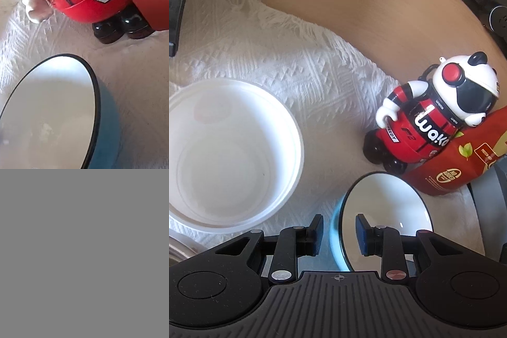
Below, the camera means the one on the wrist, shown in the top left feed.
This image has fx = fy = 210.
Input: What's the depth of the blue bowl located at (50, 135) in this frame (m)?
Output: Approximately 0.163m.
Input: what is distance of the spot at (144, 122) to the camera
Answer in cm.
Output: Maybe 17.2cm.
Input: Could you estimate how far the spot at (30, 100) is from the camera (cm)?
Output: That's 17.5cm.
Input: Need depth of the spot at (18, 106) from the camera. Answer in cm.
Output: Roughly 17.8cm from the viewpoint.
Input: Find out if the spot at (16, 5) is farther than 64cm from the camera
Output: Nope
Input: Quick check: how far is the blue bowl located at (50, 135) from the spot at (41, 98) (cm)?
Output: Straight line: 3.1cm.
